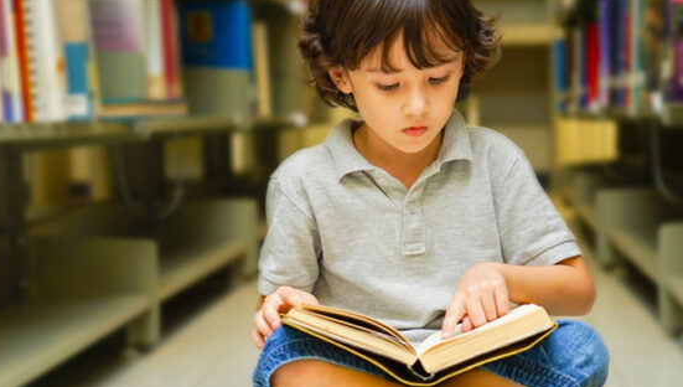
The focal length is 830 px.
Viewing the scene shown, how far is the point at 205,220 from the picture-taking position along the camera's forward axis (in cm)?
247

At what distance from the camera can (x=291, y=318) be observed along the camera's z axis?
0.72 meters

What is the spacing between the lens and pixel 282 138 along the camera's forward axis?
4.27 metres

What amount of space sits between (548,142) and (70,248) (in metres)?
3.17

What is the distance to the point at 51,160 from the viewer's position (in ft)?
10.5

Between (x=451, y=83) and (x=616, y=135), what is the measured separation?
10.9 feet

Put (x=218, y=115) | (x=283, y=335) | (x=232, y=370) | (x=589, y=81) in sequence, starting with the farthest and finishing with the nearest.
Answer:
(x=589, y=81), (x=218, y=115), (x=232, y=370), (x=283, y=335)

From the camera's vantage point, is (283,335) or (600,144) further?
(600,144)

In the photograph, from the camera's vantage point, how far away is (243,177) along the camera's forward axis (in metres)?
3.41

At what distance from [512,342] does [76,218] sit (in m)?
1.63

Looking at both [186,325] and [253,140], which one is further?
[253,140]

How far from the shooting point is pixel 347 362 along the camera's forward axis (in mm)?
812

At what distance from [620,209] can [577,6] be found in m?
1.00

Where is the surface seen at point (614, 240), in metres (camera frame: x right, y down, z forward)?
(0.75, 0.13, 2.27)

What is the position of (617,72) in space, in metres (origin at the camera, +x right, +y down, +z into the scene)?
(0.81, -0.35, 2.41)

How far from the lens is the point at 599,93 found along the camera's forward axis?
2.78 metres

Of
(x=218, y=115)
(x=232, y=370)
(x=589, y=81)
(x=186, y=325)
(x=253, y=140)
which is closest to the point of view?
(x=232, y=370)

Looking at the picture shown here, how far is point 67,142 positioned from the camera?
5.84ft

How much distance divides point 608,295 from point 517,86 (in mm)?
2573

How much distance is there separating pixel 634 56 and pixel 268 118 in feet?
3.59

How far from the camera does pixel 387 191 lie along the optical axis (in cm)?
85

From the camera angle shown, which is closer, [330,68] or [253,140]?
[330,68]

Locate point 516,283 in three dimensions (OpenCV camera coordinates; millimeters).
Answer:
(168, 86, 794)
